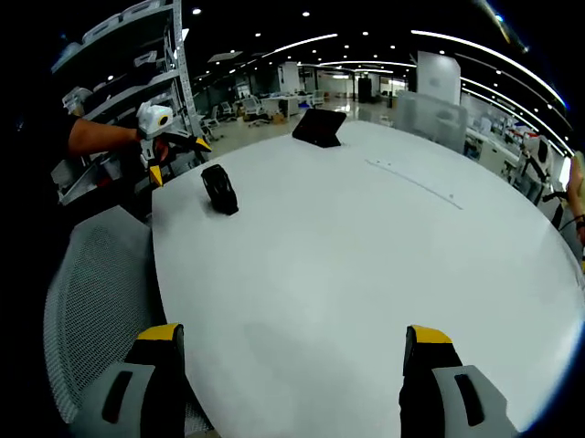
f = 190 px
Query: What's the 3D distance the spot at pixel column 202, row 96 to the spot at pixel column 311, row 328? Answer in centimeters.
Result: 602.5cm.
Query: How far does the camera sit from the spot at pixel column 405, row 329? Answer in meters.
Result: 0.178m.
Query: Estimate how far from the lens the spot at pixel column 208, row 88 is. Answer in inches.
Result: 154.2in.
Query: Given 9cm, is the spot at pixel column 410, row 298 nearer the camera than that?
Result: No.
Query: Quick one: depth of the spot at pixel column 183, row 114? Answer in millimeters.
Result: 1115mm.
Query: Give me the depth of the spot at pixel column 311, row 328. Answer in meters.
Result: 0.199m.
